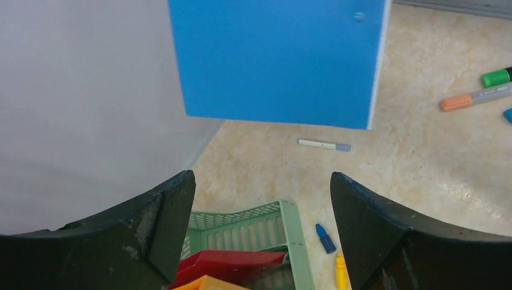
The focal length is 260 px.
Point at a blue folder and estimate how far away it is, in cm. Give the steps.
Position in the image: (278, 57)
Edges: (177, 64), (379, 64)
Size in pixels = 379 - 177 = 202 px
Real size ≈ 21.6 cm
Depth = focal length * real size / size in pixels = 260 * 21.6 / 202 = 27.8 cm
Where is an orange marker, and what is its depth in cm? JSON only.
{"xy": [498, 92], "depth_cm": 45.4}
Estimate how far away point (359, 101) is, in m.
0.270
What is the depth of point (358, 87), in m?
0.264
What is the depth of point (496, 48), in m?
0.491
